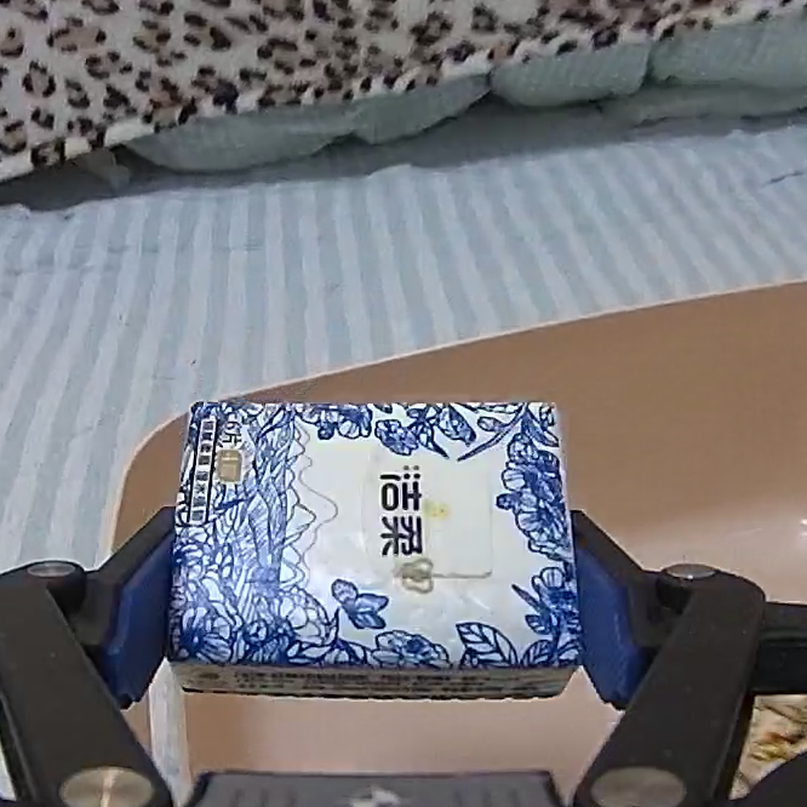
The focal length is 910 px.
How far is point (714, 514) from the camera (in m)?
0.360
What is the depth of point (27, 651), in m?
0.080
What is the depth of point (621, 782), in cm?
6.1
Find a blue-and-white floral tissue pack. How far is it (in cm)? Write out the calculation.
Pixel: (349, 550)
Edge pixels: (173, 550), (572, 550)
Size in pixels = 572 − 173 = 399 px
Physical size ≈ 5.5 cm
Distance = focal length × physical size ÷ size in pixels = 910 × 5.5 ÷ 399 = 12.5 cm
